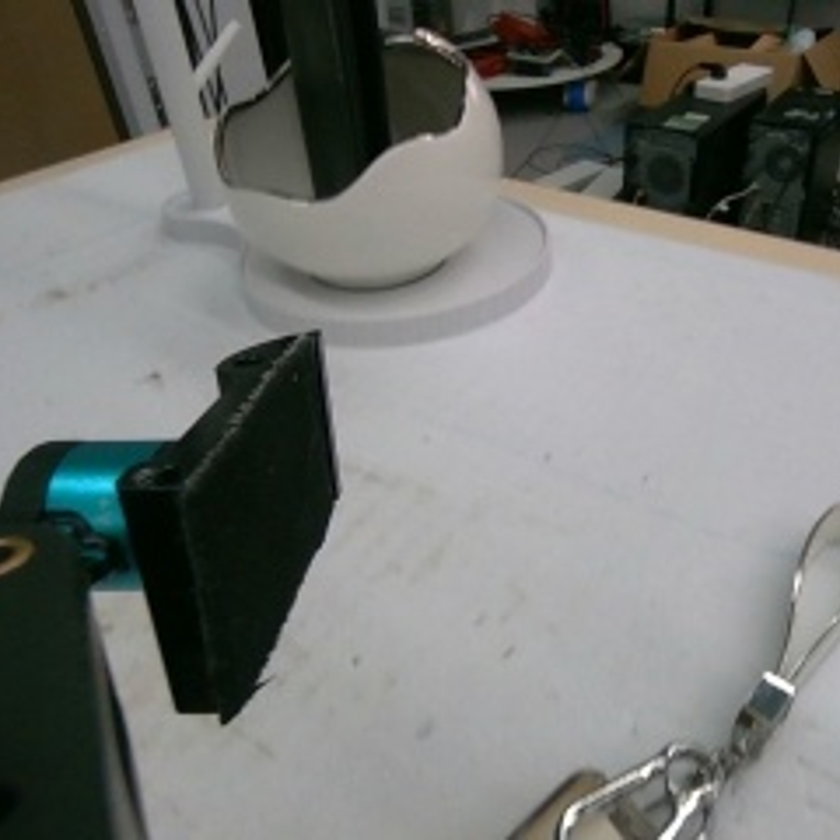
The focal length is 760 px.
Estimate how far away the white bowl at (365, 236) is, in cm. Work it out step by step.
Physical size ≈ 12.6 cm
Edges: (233, 209), (498, 132)
Apparent size = √((498 - 233)² + (209 - 132)²) = 276 px
Depth = focal length · physical size / apparent size = 760 · 12.6 / 276 = 34.7 cm
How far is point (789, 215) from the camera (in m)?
1.68
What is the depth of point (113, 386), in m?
0.34
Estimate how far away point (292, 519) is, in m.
0.09
